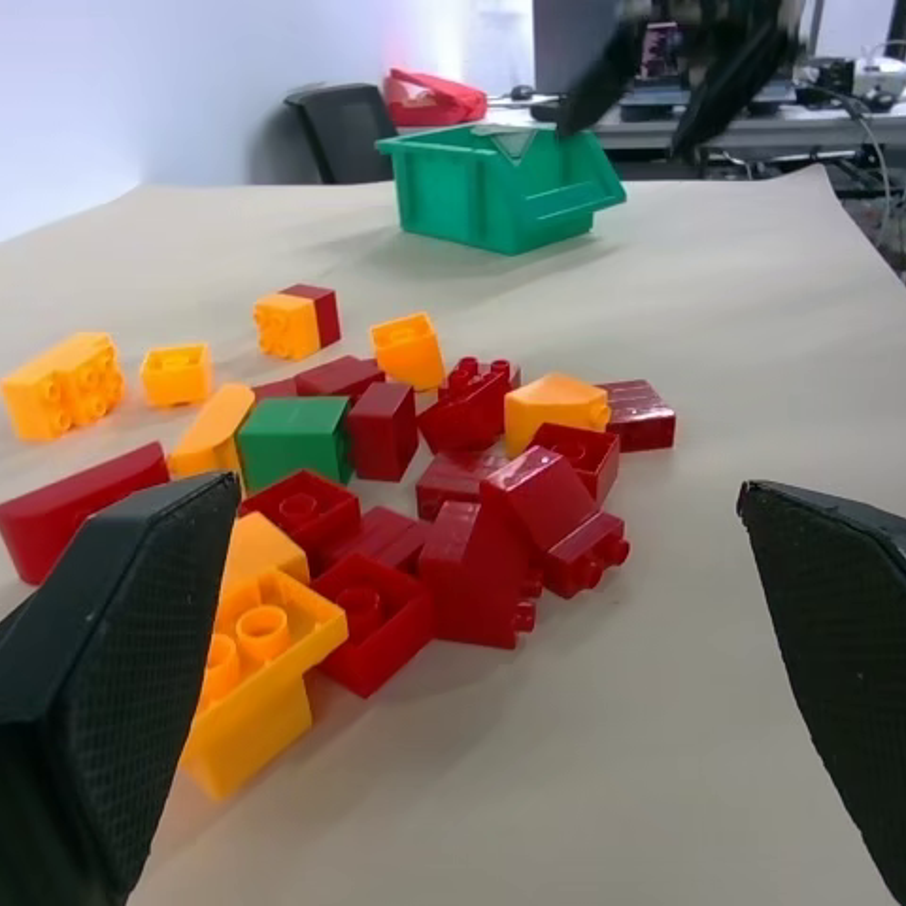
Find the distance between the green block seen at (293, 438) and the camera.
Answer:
27 cm
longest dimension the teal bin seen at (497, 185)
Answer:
18 cm
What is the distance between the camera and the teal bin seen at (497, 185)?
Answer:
54 cm
